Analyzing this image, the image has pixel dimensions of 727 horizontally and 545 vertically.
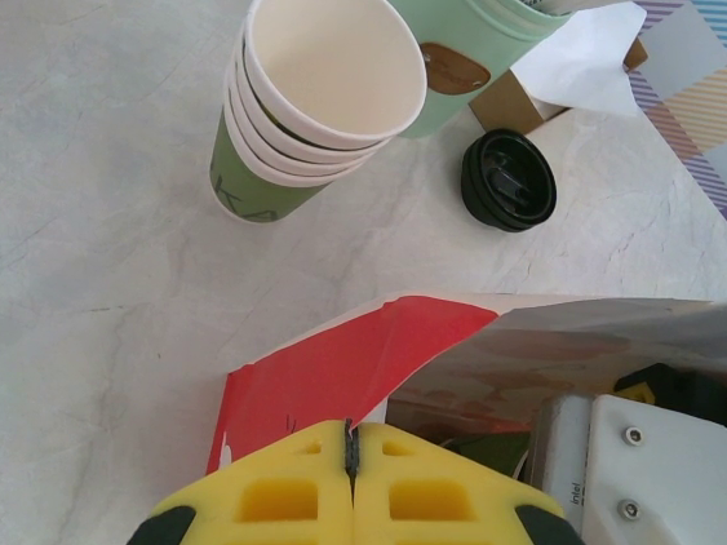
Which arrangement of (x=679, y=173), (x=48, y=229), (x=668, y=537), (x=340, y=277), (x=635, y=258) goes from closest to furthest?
(x=668, y=537)
(x=48, y=229)
(x=340, y=277)
(x=635, y=258)
(x=679, y=173)

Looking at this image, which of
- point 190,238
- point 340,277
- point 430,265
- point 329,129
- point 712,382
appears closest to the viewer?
point 712,382

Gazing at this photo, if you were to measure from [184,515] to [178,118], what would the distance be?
1.091ft

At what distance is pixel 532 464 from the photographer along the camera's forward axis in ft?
0.523

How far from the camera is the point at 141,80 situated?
340 mm

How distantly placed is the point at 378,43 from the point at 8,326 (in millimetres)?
251

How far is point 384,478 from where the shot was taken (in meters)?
0.071

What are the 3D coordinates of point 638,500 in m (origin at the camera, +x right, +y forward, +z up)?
(0.074, 0.138, -0.061)

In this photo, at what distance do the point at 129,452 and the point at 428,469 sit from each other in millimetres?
266

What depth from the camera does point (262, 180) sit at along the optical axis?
0.866 ft

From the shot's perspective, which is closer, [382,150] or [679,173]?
[382,150]

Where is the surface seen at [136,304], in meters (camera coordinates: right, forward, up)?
(-0.139, 0.306, -0.019)

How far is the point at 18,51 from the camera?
30.8cm

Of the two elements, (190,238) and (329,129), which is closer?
(329,129)

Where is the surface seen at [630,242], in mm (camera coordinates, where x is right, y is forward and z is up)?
(281, 537, 32)

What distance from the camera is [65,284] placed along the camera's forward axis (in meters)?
0.290

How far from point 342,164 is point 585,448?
16.2cm

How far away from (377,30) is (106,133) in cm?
19.1

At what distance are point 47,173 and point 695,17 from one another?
68.5cm

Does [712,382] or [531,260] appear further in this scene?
[531,260]

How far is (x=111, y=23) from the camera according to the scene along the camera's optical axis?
1.116 ft

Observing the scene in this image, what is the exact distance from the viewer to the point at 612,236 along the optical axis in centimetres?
52.5

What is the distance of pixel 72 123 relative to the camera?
313 mm
